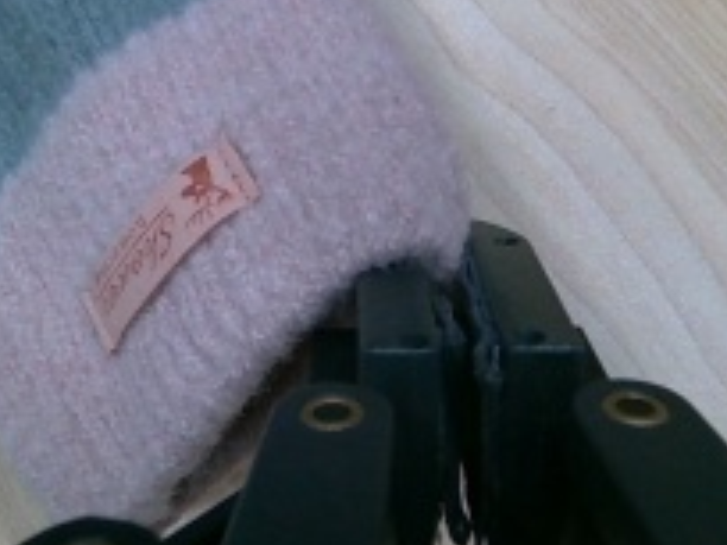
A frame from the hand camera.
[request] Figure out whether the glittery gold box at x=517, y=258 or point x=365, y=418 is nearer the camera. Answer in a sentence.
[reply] I can't find the glittery gold box in this picture.
